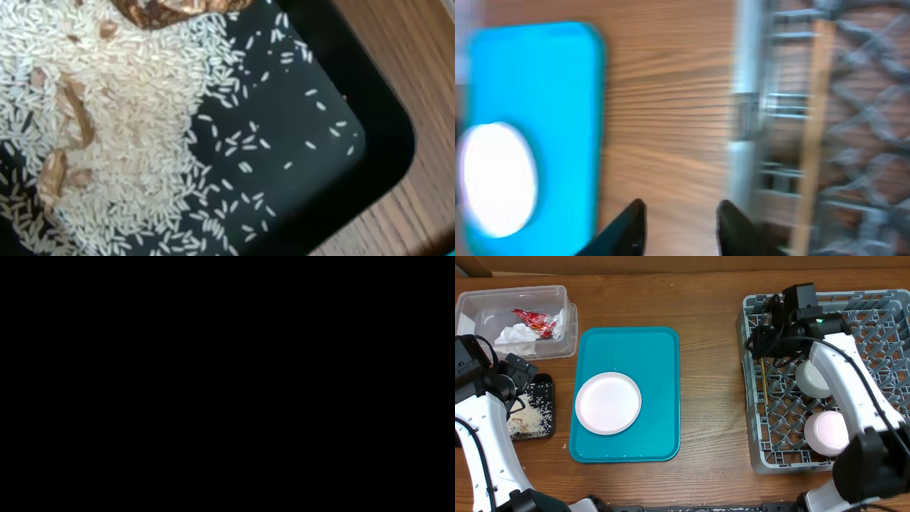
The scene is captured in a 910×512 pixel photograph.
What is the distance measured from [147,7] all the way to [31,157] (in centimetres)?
8.8

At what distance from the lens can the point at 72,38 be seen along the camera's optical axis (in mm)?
261

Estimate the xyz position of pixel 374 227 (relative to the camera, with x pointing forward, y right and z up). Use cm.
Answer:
(27.3, 7.9, -5.3)

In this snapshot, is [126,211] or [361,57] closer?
[361,57]

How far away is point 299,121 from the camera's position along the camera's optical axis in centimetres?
26.9

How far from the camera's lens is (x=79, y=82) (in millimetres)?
261

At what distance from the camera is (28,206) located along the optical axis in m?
0.26

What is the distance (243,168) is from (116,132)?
63mm

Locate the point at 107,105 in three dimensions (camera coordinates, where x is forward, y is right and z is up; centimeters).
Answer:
(26.2, -5.5, 1.0)

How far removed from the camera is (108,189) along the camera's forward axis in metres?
0.26

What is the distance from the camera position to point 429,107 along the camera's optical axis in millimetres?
276

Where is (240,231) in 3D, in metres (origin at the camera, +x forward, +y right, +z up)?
(0.266, 0.007, -0.052)

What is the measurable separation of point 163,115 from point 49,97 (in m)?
0.05

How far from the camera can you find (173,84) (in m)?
0.26

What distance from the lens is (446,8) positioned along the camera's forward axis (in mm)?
277

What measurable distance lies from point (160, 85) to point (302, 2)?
0.08 m

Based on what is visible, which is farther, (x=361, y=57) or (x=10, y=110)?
(x=10, y=110)

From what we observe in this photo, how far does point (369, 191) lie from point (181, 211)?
0.302 ft

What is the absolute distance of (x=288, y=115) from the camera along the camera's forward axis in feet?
0.88
